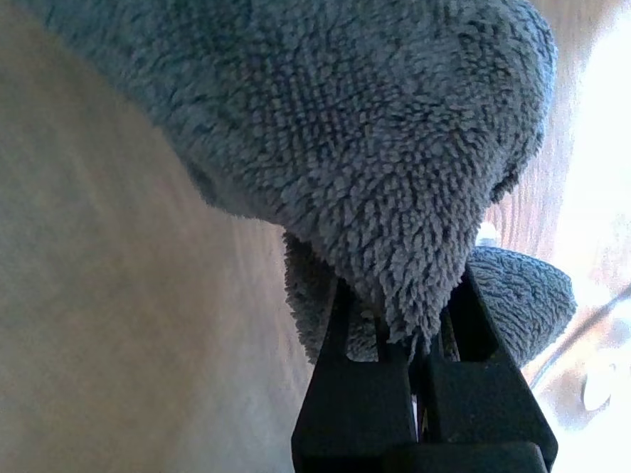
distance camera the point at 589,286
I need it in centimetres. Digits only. 55.8
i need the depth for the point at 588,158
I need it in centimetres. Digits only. 43.0
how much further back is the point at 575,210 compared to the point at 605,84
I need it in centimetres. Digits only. 7.2
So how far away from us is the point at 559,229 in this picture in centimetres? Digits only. 46.3
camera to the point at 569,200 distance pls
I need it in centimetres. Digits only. 44.7
